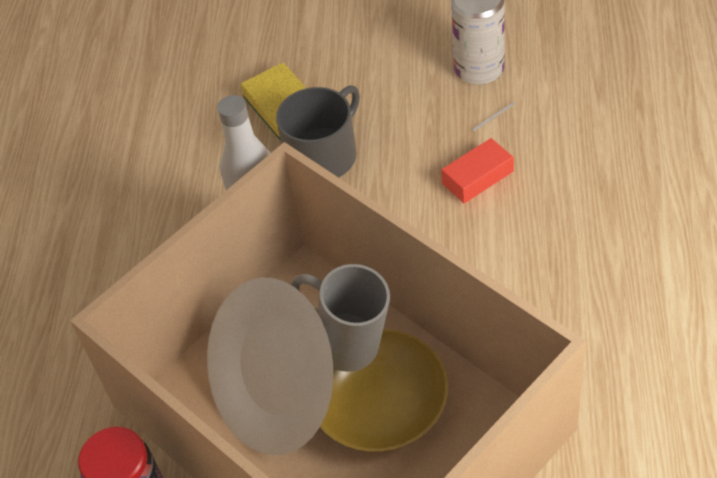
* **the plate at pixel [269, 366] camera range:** 1.3 meters
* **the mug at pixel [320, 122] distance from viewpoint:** 1.5 meters
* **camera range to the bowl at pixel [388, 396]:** 1.3 meters
